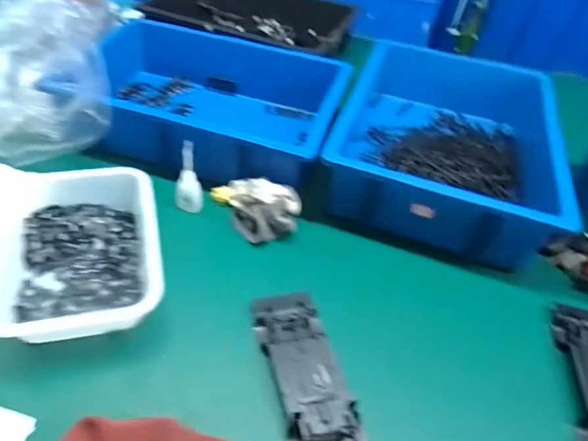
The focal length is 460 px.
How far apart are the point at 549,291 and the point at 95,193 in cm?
62.7

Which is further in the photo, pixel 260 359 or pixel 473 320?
pixel 473 320

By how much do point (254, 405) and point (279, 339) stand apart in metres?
0.074

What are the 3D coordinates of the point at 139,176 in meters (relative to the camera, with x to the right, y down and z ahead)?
(-0.213, -0.061, 0.600)

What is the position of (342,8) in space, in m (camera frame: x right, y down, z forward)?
(0.108, -0.487, 1.050)

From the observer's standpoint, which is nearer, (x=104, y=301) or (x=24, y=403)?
(x=24, y=403)

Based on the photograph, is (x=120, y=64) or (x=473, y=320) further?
(x=120, y=64)

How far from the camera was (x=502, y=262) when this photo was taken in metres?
0.660

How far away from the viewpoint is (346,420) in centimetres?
45.3

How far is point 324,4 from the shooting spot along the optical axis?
1.070 metres

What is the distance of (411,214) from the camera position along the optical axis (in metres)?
0.644

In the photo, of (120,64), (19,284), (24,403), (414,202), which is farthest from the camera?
(120,64)

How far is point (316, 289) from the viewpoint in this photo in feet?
2.175

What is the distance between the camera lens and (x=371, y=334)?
659mm

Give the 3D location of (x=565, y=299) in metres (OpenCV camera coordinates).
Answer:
(0.344, 0.100, 0.634)

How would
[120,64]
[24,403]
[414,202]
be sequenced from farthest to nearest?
1. [120,64]
2. [414,202]
3. [24,403]

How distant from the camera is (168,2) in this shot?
1.149m

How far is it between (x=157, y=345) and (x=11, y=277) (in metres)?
0.194

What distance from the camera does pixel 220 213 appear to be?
655 mm

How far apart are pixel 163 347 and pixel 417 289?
36.4 centimetres

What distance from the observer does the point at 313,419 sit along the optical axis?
0.451 m

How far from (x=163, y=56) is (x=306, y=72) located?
294 millimetres

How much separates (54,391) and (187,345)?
0.147 m
